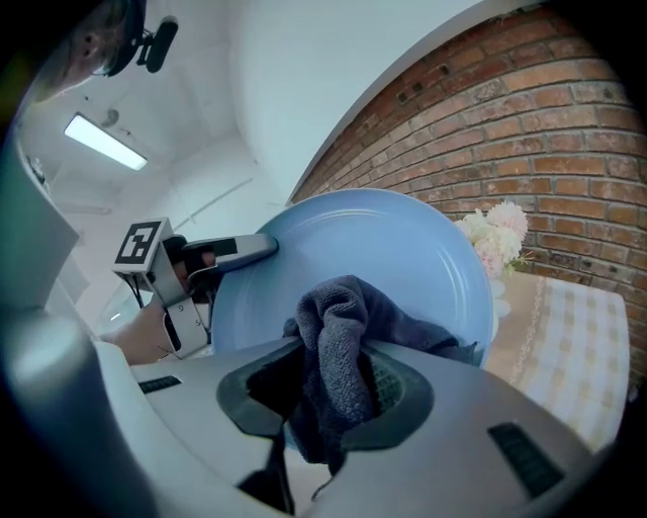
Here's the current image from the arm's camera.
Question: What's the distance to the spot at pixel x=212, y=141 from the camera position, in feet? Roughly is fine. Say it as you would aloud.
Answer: Seven feet.

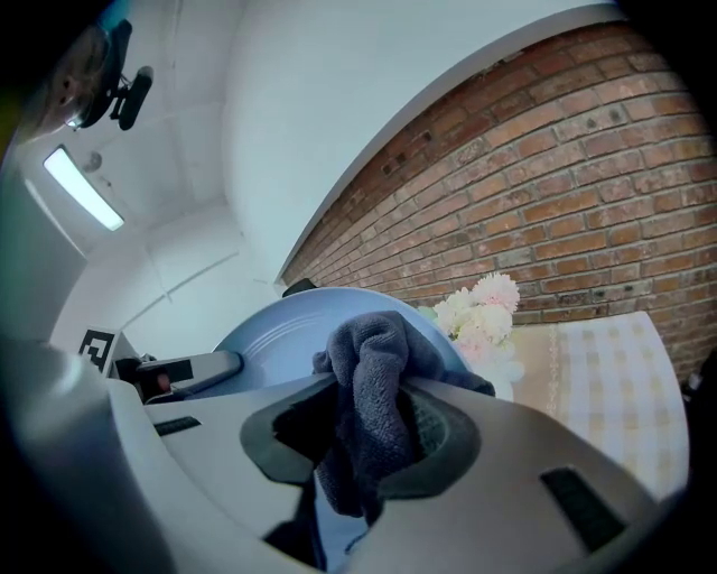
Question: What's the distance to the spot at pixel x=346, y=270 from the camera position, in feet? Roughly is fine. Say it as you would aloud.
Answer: Four feet.

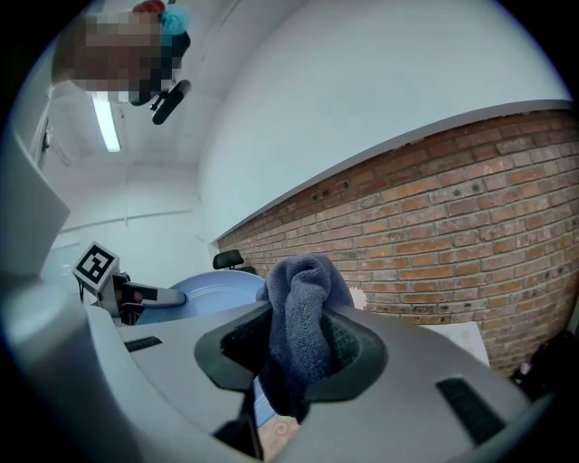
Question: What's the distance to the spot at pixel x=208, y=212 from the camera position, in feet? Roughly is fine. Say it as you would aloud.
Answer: Seven feet.

